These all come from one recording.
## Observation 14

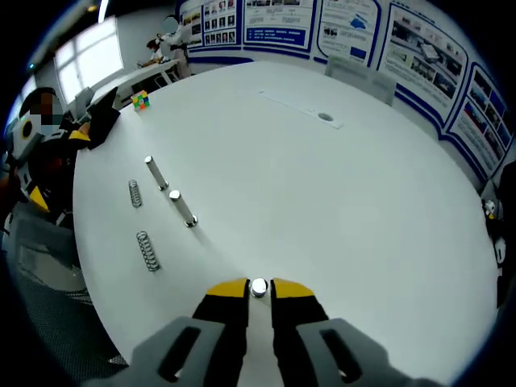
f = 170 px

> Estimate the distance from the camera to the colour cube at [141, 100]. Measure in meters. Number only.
0.392
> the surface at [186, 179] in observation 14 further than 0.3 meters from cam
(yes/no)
no
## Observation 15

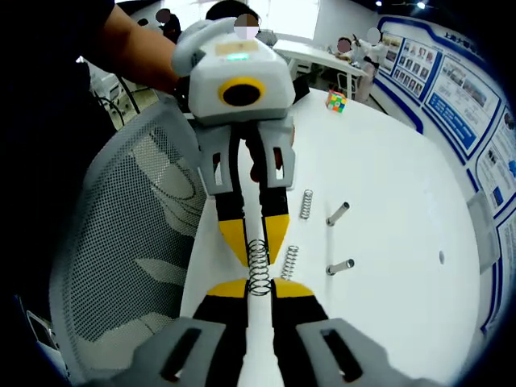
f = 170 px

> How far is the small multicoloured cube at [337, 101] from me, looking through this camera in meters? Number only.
0.459
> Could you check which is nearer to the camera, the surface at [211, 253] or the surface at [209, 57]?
surface at [209, 57]
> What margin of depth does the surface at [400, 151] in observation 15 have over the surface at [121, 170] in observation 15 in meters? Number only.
0.264
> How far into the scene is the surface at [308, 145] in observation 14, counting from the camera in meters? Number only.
0.295
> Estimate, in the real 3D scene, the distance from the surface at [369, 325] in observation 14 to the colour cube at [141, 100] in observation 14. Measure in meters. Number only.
0.759
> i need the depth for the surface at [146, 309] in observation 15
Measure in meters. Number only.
0.164
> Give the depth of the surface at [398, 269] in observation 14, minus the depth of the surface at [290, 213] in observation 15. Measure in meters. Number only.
-0.110
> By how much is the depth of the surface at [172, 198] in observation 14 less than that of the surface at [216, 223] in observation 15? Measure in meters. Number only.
0.107
